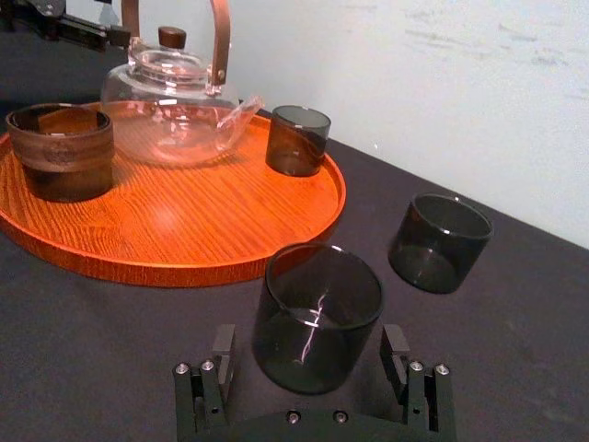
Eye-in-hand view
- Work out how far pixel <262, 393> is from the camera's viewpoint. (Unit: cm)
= 19.7
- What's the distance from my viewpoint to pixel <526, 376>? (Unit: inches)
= 9.5
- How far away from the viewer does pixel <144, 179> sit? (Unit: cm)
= 34.2
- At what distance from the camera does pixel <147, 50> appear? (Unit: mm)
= 341
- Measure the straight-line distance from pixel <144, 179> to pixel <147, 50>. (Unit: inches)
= 4.8
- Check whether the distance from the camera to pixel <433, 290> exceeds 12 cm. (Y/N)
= Y.
